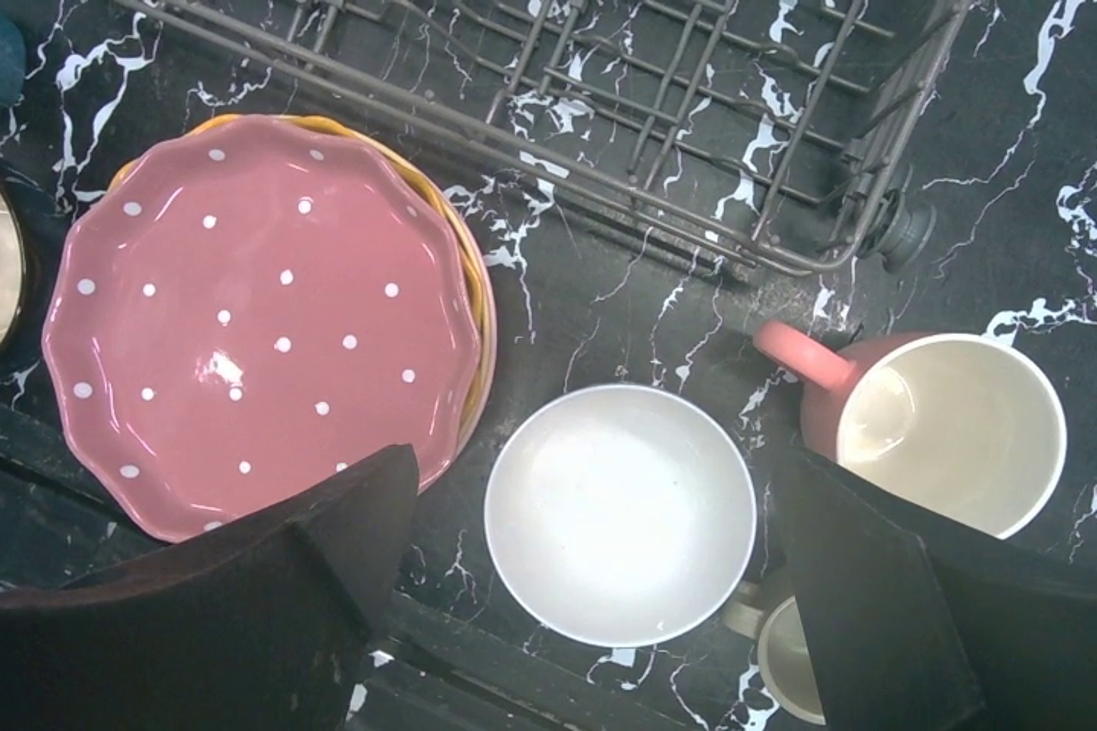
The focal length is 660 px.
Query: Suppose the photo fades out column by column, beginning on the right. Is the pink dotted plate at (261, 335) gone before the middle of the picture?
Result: No.
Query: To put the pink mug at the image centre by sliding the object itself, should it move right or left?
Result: Left.
